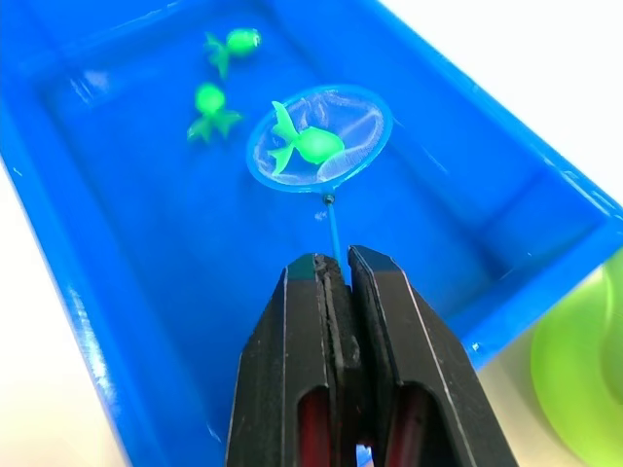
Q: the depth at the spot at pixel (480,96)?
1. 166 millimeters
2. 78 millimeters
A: 1.
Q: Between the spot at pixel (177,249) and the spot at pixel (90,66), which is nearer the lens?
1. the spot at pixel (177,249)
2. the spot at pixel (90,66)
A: 1.
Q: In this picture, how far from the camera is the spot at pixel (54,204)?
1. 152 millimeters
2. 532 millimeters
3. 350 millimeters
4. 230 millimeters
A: 1.
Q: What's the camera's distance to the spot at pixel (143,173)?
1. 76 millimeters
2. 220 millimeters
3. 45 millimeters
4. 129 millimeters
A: 2.
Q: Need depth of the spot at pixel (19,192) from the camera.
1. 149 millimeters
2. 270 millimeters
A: 1.
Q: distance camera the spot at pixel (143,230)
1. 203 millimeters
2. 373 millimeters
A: 1.
